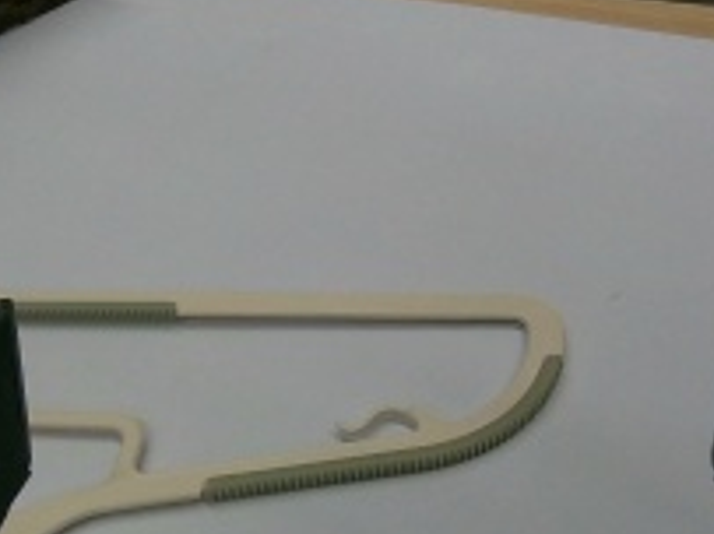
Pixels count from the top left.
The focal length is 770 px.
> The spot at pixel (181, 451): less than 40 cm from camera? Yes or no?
yes
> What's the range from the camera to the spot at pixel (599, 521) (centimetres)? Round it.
21 cm
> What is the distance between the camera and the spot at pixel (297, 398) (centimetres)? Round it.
24 cm
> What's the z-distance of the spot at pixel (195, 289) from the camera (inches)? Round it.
11 in
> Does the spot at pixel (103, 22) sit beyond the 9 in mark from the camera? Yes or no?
yes
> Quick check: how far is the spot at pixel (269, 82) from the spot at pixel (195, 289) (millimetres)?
169 mm
